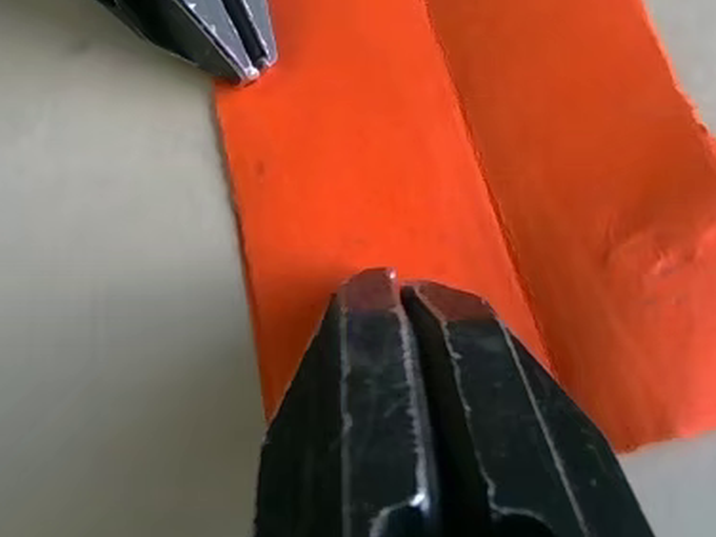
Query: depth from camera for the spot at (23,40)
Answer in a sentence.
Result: The distance between the lens and the spot at (23,40) is 13.0cm.
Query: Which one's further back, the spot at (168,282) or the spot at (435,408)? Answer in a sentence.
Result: Between the spot at (168,282) and the spot at (435,408), the greater distance from the camera belongs to the spot at (168,282).
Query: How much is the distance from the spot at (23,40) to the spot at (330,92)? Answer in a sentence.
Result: Measured point to point, the spot at (23,40) and the spot at (330,92) are 5.7cm apart.
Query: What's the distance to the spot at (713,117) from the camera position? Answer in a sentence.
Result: The spot at (713,117) lies at roughly 12.7cm from the camera.
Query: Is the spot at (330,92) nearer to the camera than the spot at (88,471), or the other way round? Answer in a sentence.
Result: Of the two, the spot at (88,471) and the spot at (330,92), the one nearest the camera is the spot at (88,471).
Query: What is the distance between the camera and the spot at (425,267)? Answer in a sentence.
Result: The distance between the lens and the spot at (425,267) is 11.3cm.
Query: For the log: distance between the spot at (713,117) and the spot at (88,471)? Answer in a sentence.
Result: The estimated distance from the spot at (88,471) to the spot at (713,117) is 11.5cm.
